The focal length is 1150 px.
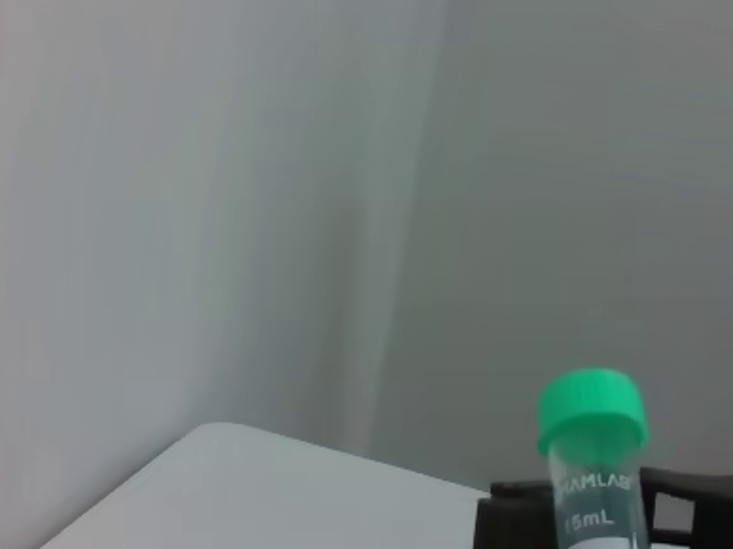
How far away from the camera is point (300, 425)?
1.064 m

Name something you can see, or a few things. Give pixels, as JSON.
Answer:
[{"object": "test tube", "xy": [595, 538]}]

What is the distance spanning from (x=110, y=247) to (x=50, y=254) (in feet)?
0.199

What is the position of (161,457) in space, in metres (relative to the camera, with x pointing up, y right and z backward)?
(-0.127, -0.142, -0.797)

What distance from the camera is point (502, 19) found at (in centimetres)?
113.5

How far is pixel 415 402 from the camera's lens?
127.4 cm

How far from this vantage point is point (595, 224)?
1.156 meters

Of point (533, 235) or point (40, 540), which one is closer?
point (40, 540)

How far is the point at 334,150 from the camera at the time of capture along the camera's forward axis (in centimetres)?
97.3

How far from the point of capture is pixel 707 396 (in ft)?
3.828

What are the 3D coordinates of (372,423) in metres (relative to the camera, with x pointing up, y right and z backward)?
(-0.166, 0.006, -1.279)

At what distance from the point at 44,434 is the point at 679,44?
0.711 m

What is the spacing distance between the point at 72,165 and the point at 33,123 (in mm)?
45

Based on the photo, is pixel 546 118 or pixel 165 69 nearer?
pixel 165 69

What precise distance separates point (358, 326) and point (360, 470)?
13.22 inches

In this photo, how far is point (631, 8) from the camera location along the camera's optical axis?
1.097 m

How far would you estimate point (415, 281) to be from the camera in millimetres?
1231
